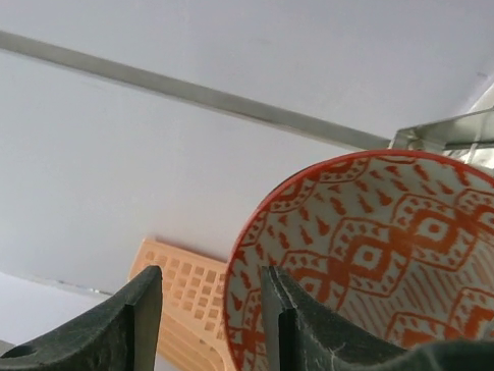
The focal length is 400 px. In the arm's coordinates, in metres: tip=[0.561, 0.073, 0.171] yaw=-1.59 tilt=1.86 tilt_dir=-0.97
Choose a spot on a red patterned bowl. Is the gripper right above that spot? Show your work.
Red patterned bowl: pixel (391, 271)
Spot straight below the gripper: (230, 279)
Error right in the picture ≈ 0.024 m
Error up in the picture ≈ 0.007 m
Picture right, in the arm's axes = (cos(yaw), sin(yaw)) = (cos(-1.59), sin(-1.59)) = (-0.019, -1.000)
Picture up, in the arm's axes = (-sin(yaw), cos(yaw)) = (1.000, -0.019)
Move = error right × picture right + error up × picture up = 0.024 × (-0.019, -1.000) + 0.007 × (1.000, -0.019) = (0.007, -0.024) m
Target = tip + move = (0.561, 0.073) + (0.007, -0.024) = (0.568, 0.049) m
Distance to move = √(0.007² + (-0.024)²) = 0.025 m
Lined up (within 0.02 m)? 0.025 ≥ 0.02, so no
